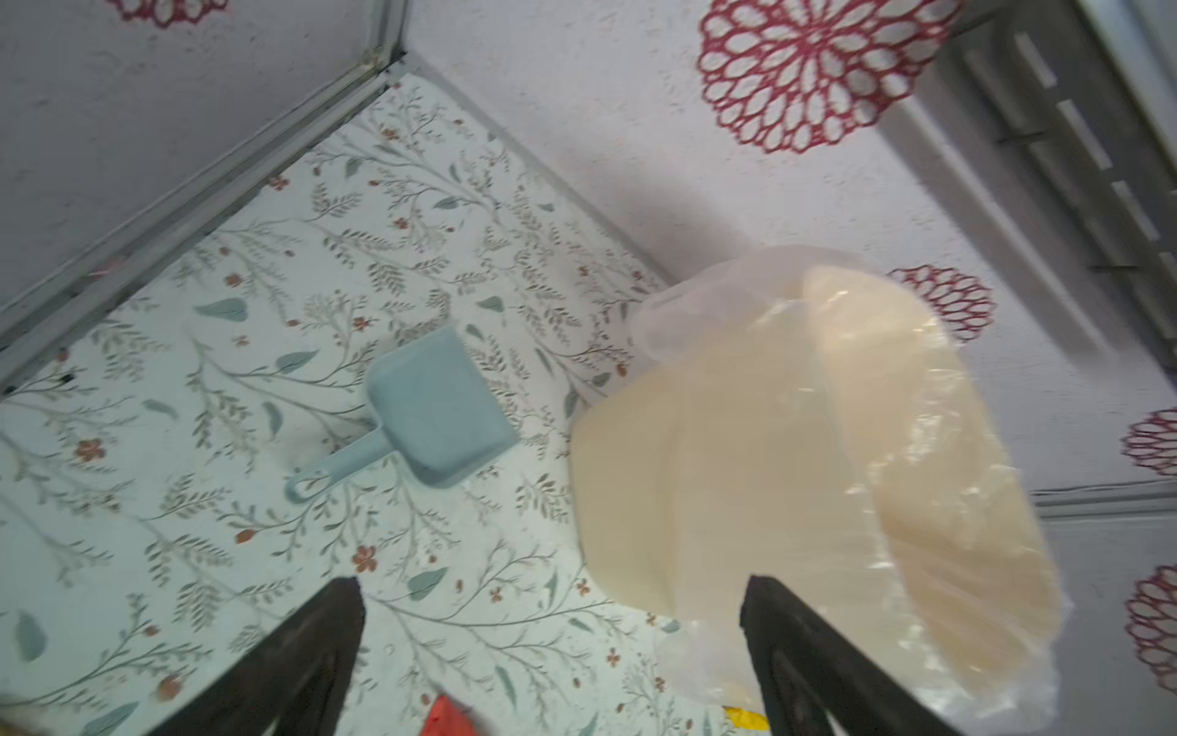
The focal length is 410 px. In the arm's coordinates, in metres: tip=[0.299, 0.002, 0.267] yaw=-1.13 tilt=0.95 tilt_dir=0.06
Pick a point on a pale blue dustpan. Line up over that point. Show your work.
Pale blue dustpan: at (443, 425)
Where the gripper would land: (383, 567)
Error right in the image ≈ 0.035 m
Error up in the image ≈ 0.109 m
Image right, in the arm's axes = (cos(yaw), sin(yaw)) = (cos(-1.13), sin(-1.13)) = (0.427, -0.904)
Image up, in the arm's axes = (-sin(yaw), cos(yaw)) = (0.904, 0.427)
Move = error right × image right + error up × image up = 0.035 × (0.427, -0.904) + 0.109 × (0.904, 0.427) = (0.113, 0.015) m
New position = tip + move = (0.299, 0.002) + (0.113, 0.015) = (0.412, 0.017) m
Length of the move = √(0.113² + 0.015²) = 0.114 m
Lined up before the move (within 0.02 m)? 0.114 ≥ 0.02, so no
